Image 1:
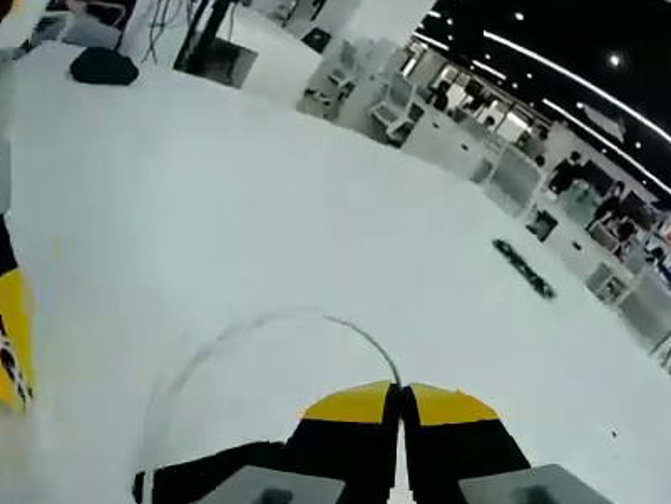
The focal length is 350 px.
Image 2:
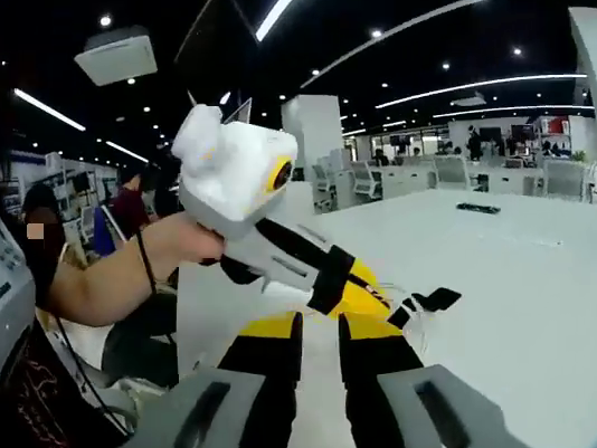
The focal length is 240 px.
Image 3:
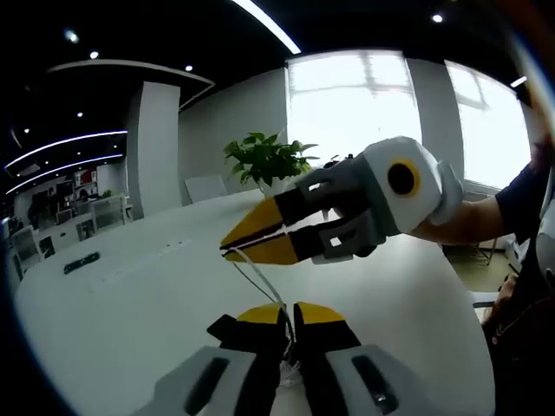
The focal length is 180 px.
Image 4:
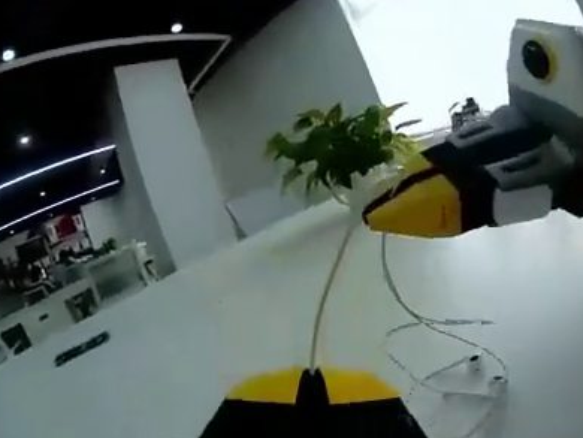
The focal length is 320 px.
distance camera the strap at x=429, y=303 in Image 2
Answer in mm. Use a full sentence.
The strap at x=429, y=303 in Image 2 is at a depth of 244mm.
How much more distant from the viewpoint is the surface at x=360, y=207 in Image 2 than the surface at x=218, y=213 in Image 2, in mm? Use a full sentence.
The front-to-back separation from the surface at x=218, y=213 in Image 2 back to the surface at x=360, y=207 in Image 2 is 712mm.
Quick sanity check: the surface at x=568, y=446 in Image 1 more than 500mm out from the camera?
No
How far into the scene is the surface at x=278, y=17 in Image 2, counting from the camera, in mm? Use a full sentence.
The surface at x=278, y=17 in Image 2 appears at a camera distance of 1718mm.
